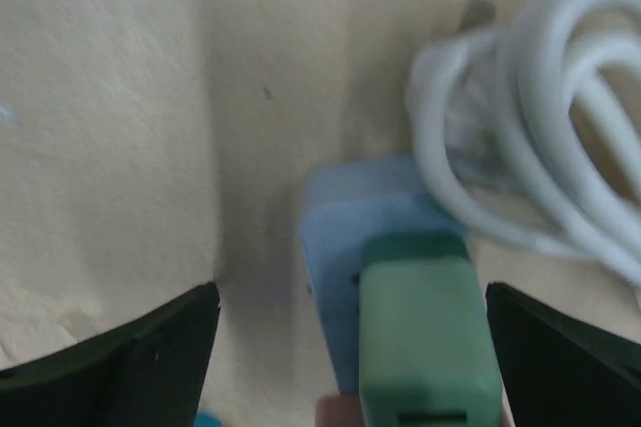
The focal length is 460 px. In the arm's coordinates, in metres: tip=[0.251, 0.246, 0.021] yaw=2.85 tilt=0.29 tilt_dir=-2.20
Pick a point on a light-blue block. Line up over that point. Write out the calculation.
Light-blue block: pixel (367, 199)
Spot straight below the gripper: (353, 291)
Error right in the picture: about 0.003 m
Error up in the picture: about 0.042 m
Picture right, in the arm's axes = (cos(yaw), sin(yaw)) = (cos(2.85), sin(2.85)) = (-0.958, 0.287)
Picture up, in the arm's axes = (-sin(yaw), cos(yaw)) = (-0.287, -0.958)
Move = error right * picture right + error up * picture up = 0.003 * (-0.958, 0.287) + 0.042 * (-0.287, -0.958) = (-0.015, -0.039) m
New position = tip + move = (0.251, 0.246) + (-0.015, -0.039) = (0.236, 0.207) m
Distance to move = sqrt((-0.015)^2 + (-0.039)^2) = 0.042 m
Lined up before moving (within 0.02 m)? 0.042 >= 0.02, so no
